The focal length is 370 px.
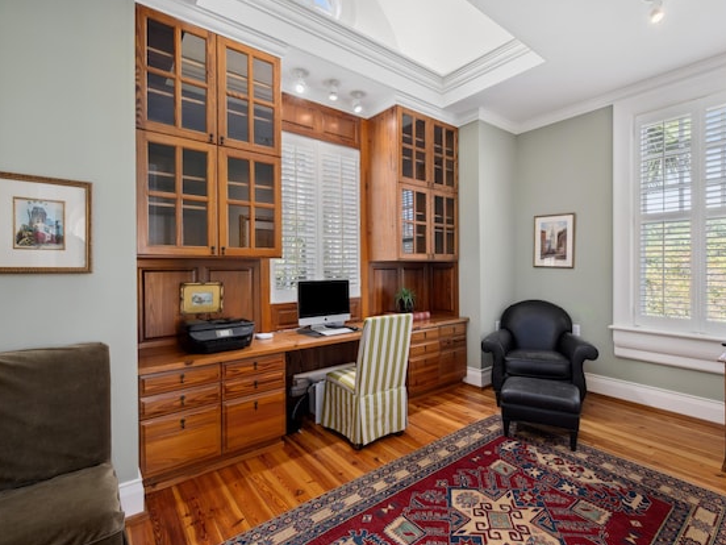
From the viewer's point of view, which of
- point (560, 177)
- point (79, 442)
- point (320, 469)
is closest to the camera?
point (79, 442)

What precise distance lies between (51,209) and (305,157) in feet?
6.80

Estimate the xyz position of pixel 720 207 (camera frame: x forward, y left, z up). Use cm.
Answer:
(290, -297, 54)

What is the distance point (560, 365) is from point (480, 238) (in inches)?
59.5

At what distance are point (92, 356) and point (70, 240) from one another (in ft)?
1.97

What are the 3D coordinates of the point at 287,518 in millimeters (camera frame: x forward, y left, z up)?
(2032, 405, -1336)

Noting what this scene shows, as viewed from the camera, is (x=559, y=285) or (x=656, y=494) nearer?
(x=656, y=494)

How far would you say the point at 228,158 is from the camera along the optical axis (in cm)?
265

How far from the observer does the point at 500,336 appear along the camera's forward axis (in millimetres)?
3667

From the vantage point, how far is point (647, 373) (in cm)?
333

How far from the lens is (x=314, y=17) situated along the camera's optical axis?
9.32 feet

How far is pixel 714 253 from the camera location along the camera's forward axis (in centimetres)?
293

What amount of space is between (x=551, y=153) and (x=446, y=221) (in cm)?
141

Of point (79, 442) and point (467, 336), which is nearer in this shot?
point (79, 442)

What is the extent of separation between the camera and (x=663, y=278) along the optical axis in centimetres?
325

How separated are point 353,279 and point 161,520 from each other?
2.44 m

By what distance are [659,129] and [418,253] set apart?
2499mm

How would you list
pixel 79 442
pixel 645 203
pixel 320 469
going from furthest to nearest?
pixel 645 203 → pixel 320 469 → pixel 79 442

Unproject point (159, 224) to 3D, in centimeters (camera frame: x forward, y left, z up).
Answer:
(243, 128, 30)

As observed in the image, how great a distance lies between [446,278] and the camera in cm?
442

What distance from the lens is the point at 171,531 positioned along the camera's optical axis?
1982 millimetres

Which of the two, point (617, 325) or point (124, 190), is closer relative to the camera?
point (124, 190)

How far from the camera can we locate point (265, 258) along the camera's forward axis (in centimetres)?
311
